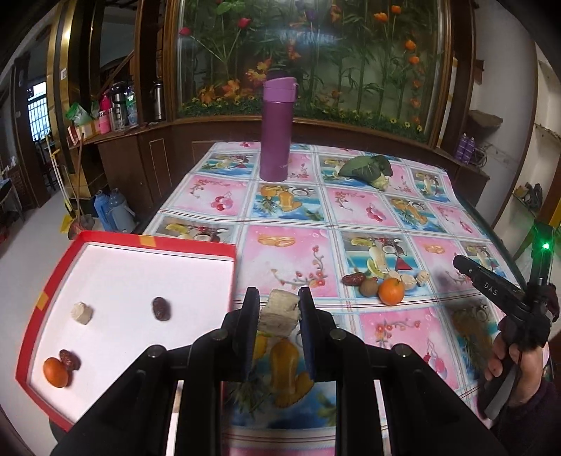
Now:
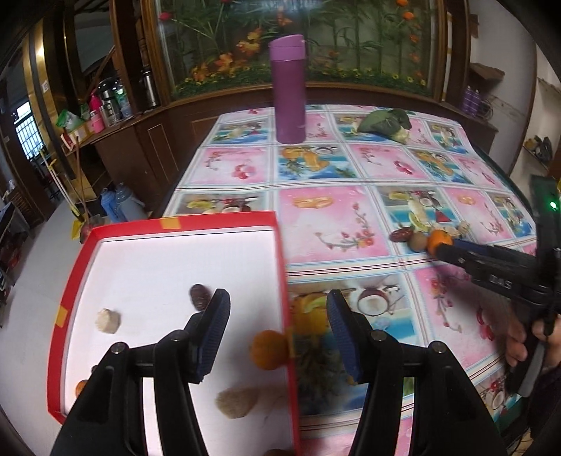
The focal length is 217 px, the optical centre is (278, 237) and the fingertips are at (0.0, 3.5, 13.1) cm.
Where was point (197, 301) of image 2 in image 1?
[157, 310]
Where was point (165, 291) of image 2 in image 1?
[132, 298]
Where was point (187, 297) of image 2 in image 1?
[149, 306]
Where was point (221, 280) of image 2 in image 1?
[180, 298]
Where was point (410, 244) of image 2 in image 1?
[361, 288]
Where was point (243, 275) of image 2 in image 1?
[199, 296]
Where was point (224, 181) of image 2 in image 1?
[203, 209]
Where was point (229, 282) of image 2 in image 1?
[185, 300]
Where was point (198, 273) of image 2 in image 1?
[162, 288]
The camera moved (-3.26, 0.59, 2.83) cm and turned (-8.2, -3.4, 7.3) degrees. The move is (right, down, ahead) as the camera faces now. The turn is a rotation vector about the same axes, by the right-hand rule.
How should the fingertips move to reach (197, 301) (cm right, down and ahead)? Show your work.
In image 1: (157, 310)
Lens distortion: too large to triangulate
Depth ≈ 17.5 cm
Right of the camera ≈ -7.0 cm
Down from the camera ≈ 5.6 cm
From the fingertips = (right, down, depth) - fingertips = (-7.0, 5.6, 17.5) - (0.0, 3.5, 13.1) = (-7.0, 2.1, 4.4) cm
If I closed now, would that point be between the fingertips? no
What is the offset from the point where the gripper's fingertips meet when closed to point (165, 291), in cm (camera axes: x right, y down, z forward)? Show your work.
In image 1: (132, 298)
Lens distortion: too large to triangulate
Depth ≈ 19.4 cm
Right of the camera ≈ -11.5 cm
Down from the camera ≈ 5.5 cm
From the fingertips = (right, down, depth) - fingertips = (-11.5, 5.5, 19.4) - (0.0, 3.5, 13.1) = (-11.5, 2.0, 6.3) cm
If I closed now, would that point be between the fingertips? no
